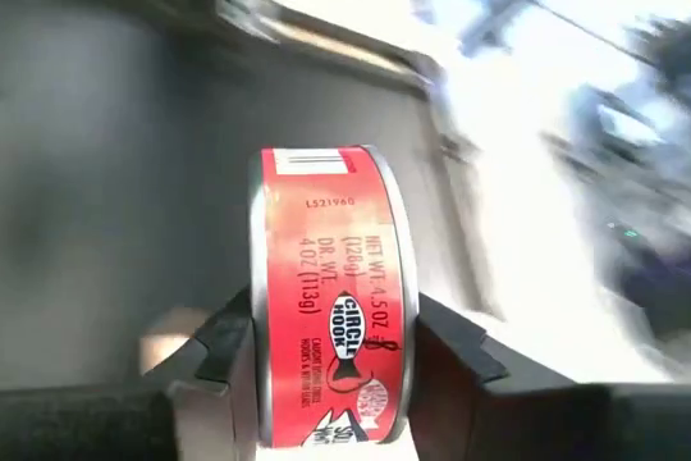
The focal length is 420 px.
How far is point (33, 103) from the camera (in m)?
0.373
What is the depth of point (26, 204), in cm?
34.1
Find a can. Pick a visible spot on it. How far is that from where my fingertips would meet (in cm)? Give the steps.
Where the fingertips would meet: pixel (332, 304), depth ≈ 10.9 cm
Can: pixel (333, 290), depth ≈ 8.1 cm
Ahead = object depth − fingertip depth = 8.1 − 10.9 = -2.8 cm
Right of the fingertips ≈ -0.3 cm
Down from the fingertips ≈ -0.7 cm
Straight-line distance = √(ahead² + right² + down²) = √((-2.8)² + (-0.3)² + (-0.7)²) = 2.9 cm
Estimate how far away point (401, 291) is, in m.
0.083
